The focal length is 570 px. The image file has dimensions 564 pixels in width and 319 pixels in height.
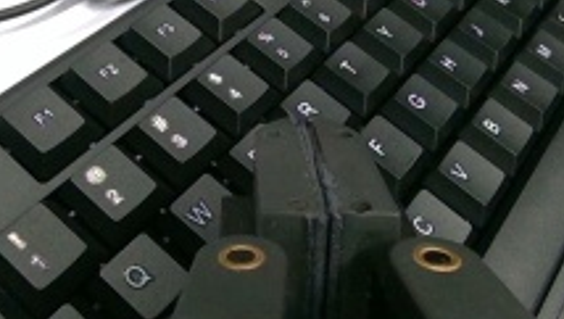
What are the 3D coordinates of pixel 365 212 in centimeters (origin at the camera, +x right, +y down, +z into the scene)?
(1.1, 0.7, 8.0)

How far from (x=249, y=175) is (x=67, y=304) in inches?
1.77

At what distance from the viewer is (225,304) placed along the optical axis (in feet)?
0.203

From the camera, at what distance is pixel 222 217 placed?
0.094 m

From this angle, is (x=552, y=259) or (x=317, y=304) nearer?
(x=317, y=304)

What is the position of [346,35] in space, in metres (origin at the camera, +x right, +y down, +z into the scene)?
(0.018, -0.034, 0.157)

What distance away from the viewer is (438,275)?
0.068m

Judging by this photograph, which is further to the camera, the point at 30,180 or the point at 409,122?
the point at 409,122

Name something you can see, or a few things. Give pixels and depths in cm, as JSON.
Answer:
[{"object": "keyboard", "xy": [433, 11], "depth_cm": 16.6}]

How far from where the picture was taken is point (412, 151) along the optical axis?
13.9 cm

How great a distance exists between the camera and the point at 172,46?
137mm

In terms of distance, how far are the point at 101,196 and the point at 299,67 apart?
6.0 cm

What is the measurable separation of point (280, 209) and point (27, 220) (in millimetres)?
57

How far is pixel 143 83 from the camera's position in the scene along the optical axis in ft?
0.429

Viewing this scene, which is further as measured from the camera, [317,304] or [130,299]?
[130,299]

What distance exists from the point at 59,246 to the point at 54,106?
0.032 meters

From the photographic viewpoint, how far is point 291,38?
14.7 cm

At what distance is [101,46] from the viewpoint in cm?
13.2
